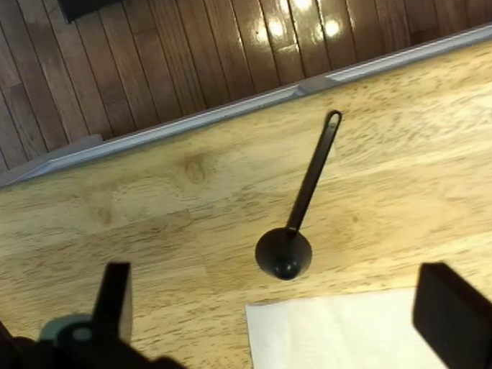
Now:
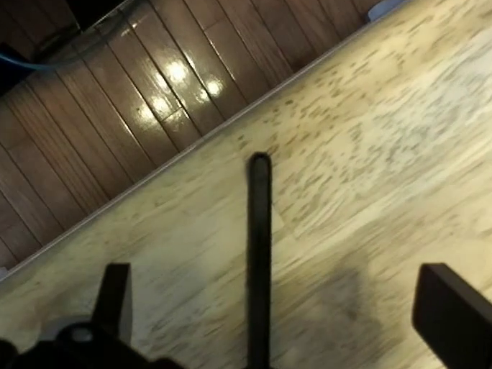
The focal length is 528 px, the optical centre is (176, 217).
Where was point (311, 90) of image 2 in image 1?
[380, 84]
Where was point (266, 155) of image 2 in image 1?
[340, 113]
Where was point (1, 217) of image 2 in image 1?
[110, 92]
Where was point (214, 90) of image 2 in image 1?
[331, 35]
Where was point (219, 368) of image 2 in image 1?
[269, 223]
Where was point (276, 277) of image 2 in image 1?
[320, 183]
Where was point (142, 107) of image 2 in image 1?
[261, 32]
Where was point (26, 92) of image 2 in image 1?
out of view
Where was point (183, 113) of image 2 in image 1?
[295, 48]
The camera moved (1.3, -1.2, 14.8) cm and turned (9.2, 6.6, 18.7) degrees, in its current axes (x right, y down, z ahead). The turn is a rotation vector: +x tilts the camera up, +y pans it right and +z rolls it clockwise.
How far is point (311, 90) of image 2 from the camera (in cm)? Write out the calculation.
Same point in image 1: (380, 84)
Lens distortion: small
With the camera's turn undone = (380, 84) rotated by (-9.2, -6.6, -18.7) degrees = (272, 128)
Parallax in x = 272 − 311 = -39 px
Pixels from centre = 272 − 176 = 96 px
Depth = (focal length × move right − pixels from centre × move ahead) ÷ parallax = (528 × 1.3 − 96 × 14.8) ÷ (-39) = (686.4 − 1420.8) ÷ (-39) = -734.4 ÷ (-39) = 18.8 cm
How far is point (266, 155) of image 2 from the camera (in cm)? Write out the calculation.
Same point in image 1: (340, 113)
Lens distortion: small
With the camera's turn undone = (340, 113) rotated by (-9.2, -6.6, -18.7) degrees = (247, 164)
Parallax in x = 247 − 266 = -19 px
Pixels from centre = 247 − 176 = 71 px
Depth = (focal length × move right − pixels from centre × move ahead) ÷ parallax = (528 × 1.3 − 71 × 14.8) ÷ (-19) = (686.4 − 1050.8) ÷ (-19) = -364.4 ÷ (-19) = 19.2 cm
